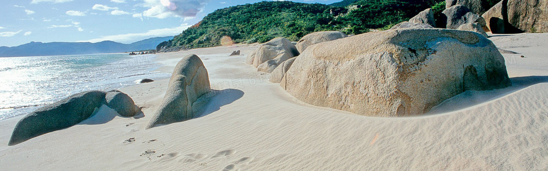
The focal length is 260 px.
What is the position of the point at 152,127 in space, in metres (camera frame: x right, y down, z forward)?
(-2.28, 0.78, 4.87)

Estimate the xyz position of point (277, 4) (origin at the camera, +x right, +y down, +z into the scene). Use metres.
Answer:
(0.79, -19.24, 61.52)

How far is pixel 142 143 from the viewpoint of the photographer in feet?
13.1

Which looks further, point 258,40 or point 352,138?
point 258,40

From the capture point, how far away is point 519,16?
15.3m

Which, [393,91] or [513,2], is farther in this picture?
[513,2]

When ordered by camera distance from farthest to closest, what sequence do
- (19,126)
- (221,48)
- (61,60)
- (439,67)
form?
(61,60) > (221,48) > (19,126) > (439,67)

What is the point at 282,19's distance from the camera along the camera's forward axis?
4729cm

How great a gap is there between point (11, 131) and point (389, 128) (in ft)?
23.9

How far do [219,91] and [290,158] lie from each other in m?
4.93

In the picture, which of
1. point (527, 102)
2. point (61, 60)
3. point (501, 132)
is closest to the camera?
point (501, 132)

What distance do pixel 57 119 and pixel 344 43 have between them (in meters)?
6.01

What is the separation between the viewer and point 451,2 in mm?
22308

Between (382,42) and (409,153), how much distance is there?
6.91ft

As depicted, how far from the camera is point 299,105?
5041 mm

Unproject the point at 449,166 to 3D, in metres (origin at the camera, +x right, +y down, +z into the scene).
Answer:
(1.63, 0.75, 2.40)

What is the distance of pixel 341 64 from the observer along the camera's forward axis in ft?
15.2

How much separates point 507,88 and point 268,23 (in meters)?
43.8

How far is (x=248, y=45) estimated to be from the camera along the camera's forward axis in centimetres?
3076

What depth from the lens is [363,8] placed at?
127ft

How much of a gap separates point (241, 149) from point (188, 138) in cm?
112

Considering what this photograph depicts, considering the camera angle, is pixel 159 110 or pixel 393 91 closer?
pixel 393 91

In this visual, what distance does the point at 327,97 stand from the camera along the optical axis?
475cm
